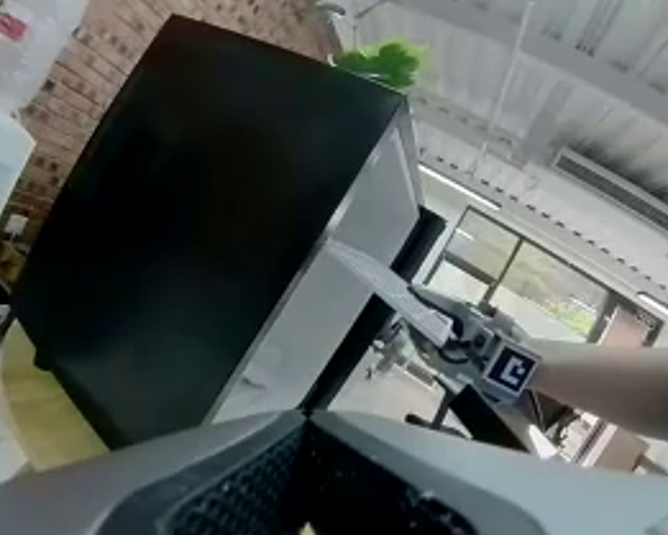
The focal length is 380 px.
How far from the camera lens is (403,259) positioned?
0.759 m

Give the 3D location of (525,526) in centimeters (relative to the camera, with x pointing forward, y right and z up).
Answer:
(5.8, 3.4, -4.5)

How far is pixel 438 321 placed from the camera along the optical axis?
465 mm

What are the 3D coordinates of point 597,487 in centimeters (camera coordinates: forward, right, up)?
(6.6, 5.4, -4.5)

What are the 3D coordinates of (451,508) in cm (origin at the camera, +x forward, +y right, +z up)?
(6.6, 2.2, -4.5)

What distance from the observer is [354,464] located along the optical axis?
89 mm

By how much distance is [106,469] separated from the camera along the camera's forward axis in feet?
0.239

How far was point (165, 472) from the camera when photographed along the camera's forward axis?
0.245ft

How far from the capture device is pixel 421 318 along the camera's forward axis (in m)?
0.456

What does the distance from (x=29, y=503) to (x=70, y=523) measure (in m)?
0.012

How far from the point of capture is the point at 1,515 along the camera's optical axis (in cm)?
5.0

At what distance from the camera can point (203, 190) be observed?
42.6 centimetres

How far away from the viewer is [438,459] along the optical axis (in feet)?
0.273
